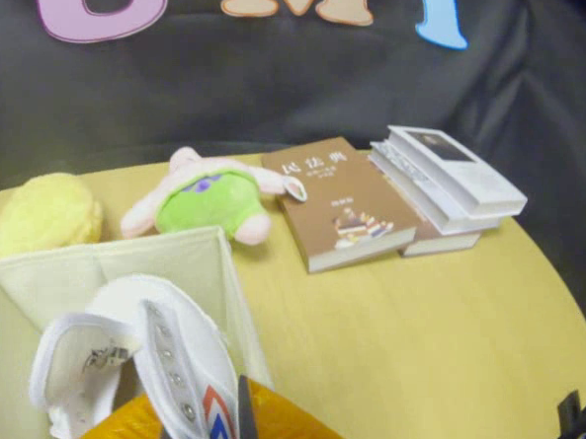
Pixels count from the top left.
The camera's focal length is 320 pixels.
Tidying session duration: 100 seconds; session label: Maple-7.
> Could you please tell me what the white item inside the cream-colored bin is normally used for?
It is a shoe, normally worn to cover and protect the foot.
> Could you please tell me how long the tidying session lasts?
The tidying session lasts 100 seconds.
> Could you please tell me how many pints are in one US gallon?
Eight pints.
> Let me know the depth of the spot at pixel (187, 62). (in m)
0.603 m
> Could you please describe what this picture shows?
A yellow tabletop in front of a black backdrop holds books, soft plush toys, and a cream-colored bin with a white shoe in it.
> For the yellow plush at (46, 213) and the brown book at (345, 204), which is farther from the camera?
The brown book
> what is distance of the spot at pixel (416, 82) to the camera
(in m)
0.783 m
